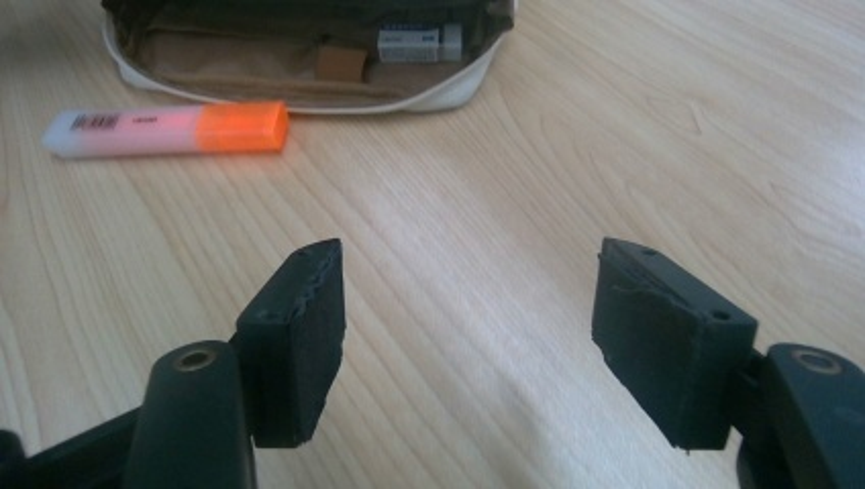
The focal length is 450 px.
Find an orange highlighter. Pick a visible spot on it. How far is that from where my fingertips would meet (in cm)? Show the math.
Where the fingertips would meet: pixel (466, 269), depth ≈ 11.2 cm
Orange highlighter: pixel (168, 129), depth ≈ 20.8 cm
Ahead = object depth - fingertip depth = 20.8 - 11.2 = 9.6 cm
Right of the fingertips ≈ -13.3 cm
Down from the fingertips ≈ -6.1 cm
Distance = sqrt(ahead^2 + right^2 + down^2) = sqrt(9.6^2 + (-13.3)^2 + (-6.1)^2) = 17.5 cm
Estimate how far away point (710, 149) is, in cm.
20.5
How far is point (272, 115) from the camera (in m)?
0.21
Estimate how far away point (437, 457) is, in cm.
14.8
